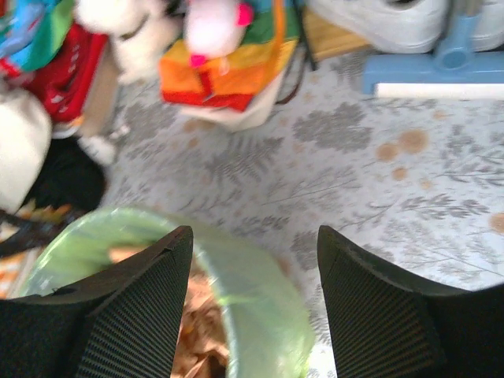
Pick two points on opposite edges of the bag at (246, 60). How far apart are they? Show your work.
Real size ≈ 27.2 cm
Edges: (162, 95), (297, 39)
Size in the image = √((297 - 162)² + (95 - 39)²) = 146 px
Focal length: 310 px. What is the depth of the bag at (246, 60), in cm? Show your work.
Depth = focal length × real size / size in the image = 310 × 27.2 / 146 = 57.8 cm
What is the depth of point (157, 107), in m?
0.66
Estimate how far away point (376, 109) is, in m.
0.50
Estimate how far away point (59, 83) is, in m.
0.58
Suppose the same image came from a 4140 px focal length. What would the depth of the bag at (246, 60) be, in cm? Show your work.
Depth = focal length × real size / size in the image = 4140 × 27.2 / 146 = 771.3 cm
